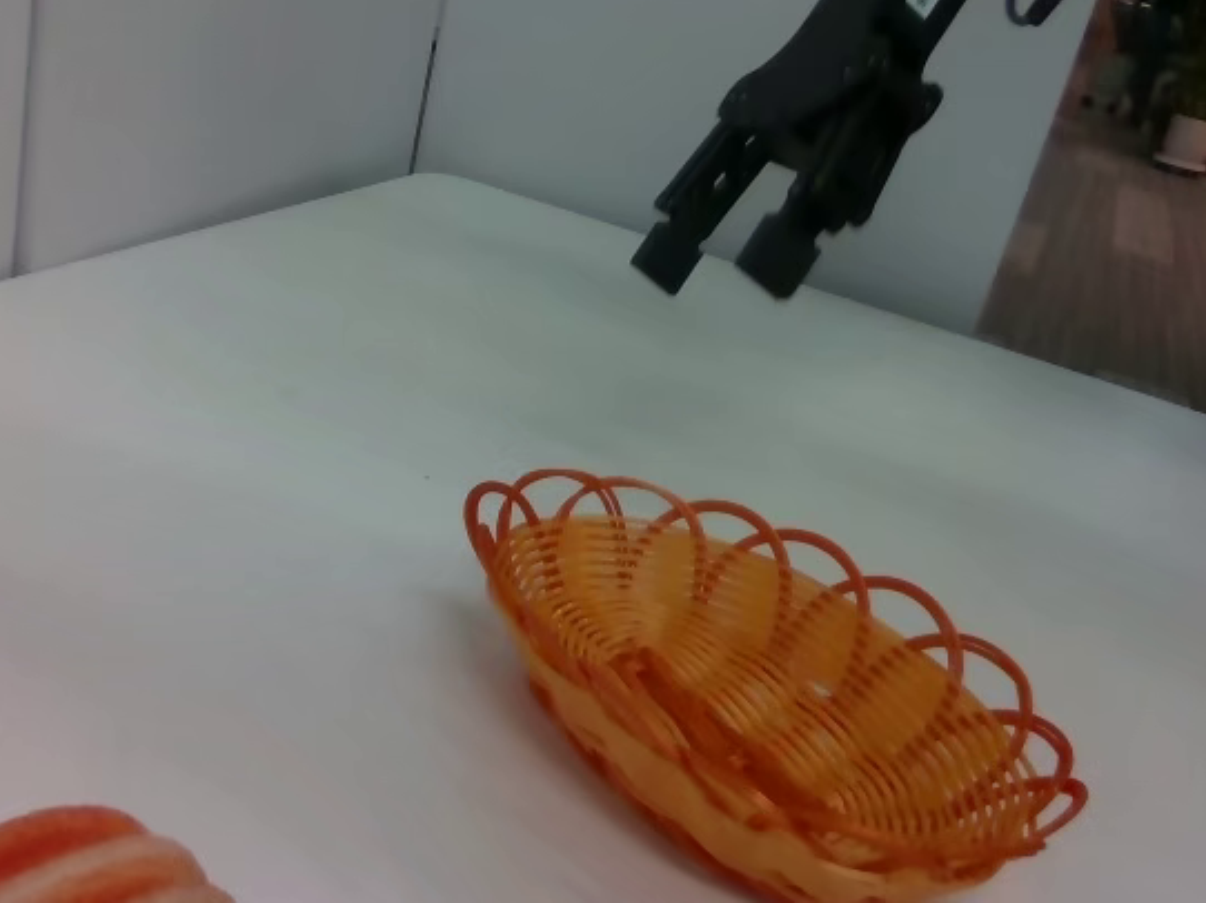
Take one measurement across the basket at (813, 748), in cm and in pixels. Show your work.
Real size ~ 17.0 cm
Edge pixels: (468, 525), (1031, 853)
Apparent size = sqrt((1031 - 468)**2 + (853 - 525)**2) = 652 px
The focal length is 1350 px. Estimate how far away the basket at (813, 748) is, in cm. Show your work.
Distance from the camera = focal length * real size / apparent size = 1350 * 17.0 / 652 = 35.2 cm
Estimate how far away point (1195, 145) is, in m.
3.521
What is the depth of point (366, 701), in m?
0.362
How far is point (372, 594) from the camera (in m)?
0.412
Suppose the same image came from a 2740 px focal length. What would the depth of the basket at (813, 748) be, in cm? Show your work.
Distance from the camera = focal length * real size / apparent size = 2740 * 17.0 / 652 = 71.4 cm
